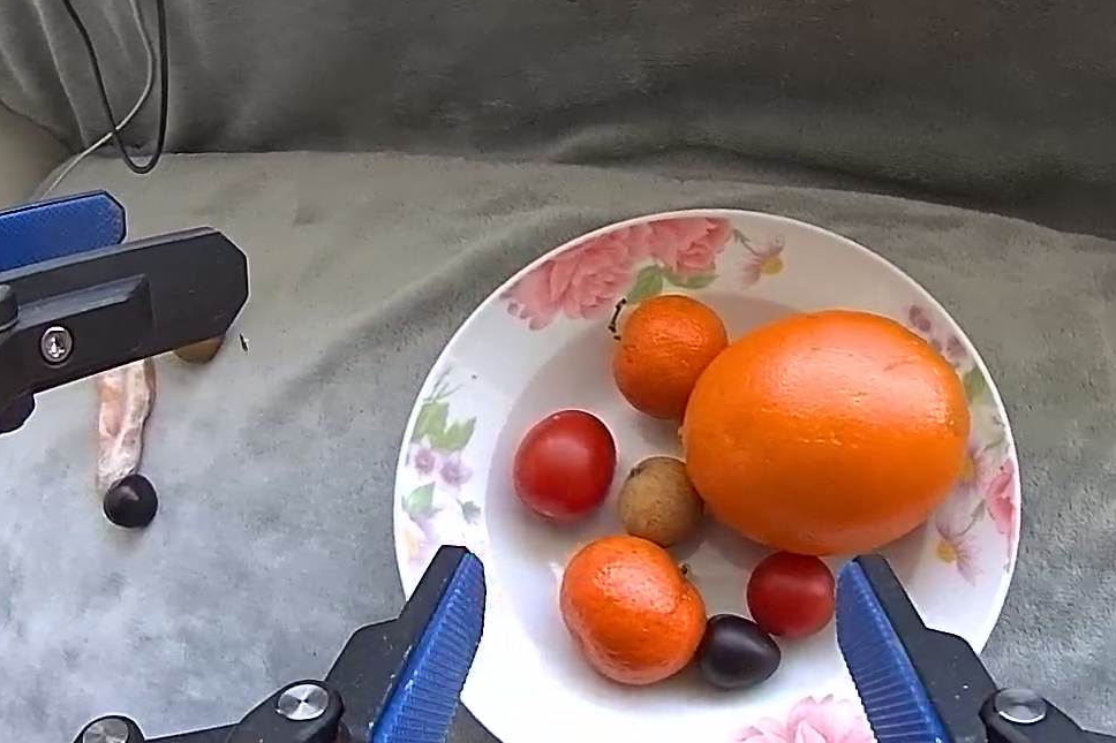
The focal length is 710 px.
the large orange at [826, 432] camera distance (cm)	15.9
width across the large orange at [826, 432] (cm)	7.3
